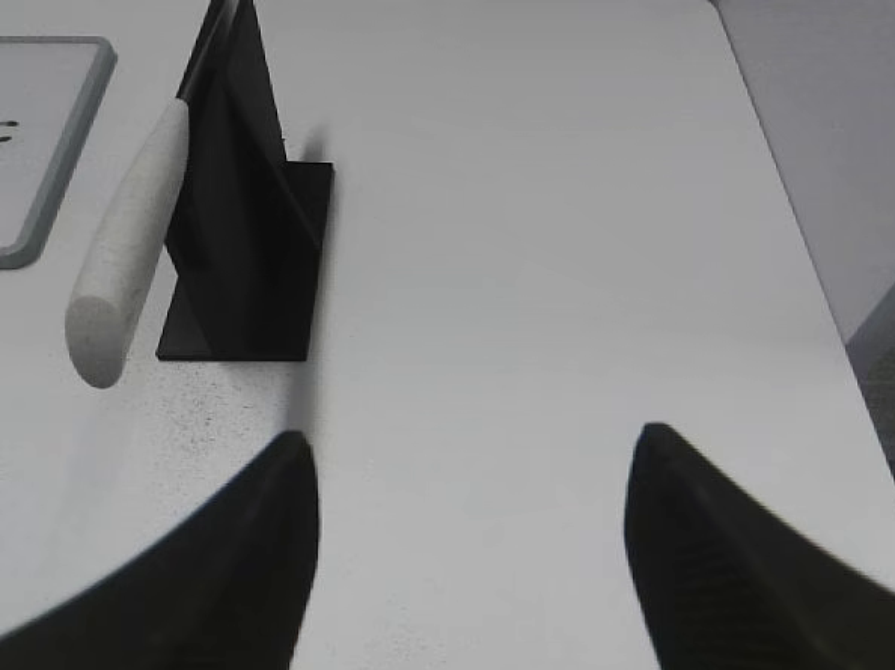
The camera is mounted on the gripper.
> Quick check: if the gripper pushes 20 centimetres straight ahead, do the fingertips go beyond the handle? (yes/no)
Yes.
> In which horizontal direction in the image should the gripper be moved to increase its clearance from the black stand at (246,234)?
right
> Tell me if the handle is on the left or right side of the fingertips as seen in the image.
left
